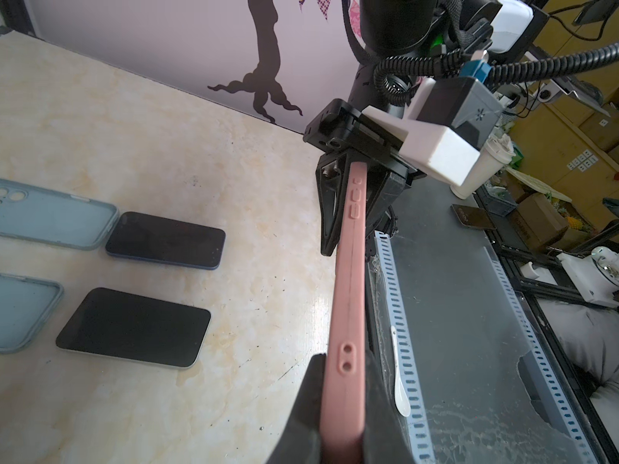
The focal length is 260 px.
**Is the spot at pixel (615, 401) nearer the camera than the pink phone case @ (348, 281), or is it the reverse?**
pink phone case @ (348, 281)

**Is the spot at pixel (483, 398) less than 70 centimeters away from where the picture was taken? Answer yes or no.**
Yes

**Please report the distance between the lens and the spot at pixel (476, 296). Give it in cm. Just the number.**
58.3

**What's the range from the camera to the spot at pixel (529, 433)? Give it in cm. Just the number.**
43.5

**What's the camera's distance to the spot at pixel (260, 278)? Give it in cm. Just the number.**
44.0

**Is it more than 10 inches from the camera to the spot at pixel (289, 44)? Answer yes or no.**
Yes

